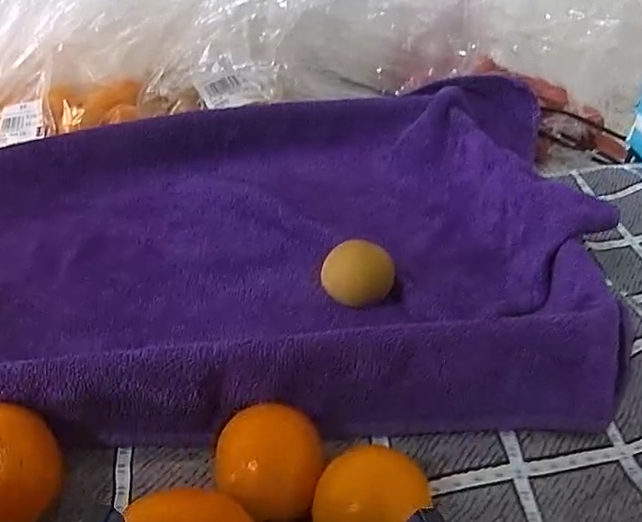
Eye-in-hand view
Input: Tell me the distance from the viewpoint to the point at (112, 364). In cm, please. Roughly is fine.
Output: Approximately 16 centimeters
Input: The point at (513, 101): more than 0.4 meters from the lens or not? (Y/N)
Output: N
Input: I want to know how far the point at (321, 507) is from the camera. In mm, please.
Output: Approximately 136 millimeters
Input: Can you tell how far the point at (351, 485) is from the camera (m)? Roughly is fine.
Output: Approximately 0.14 meters
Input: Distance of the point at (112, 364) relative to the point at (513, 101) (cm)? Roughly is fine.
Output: Approximately 29 centimeters
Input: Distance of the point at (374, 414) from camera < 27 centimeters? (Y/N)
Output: Y
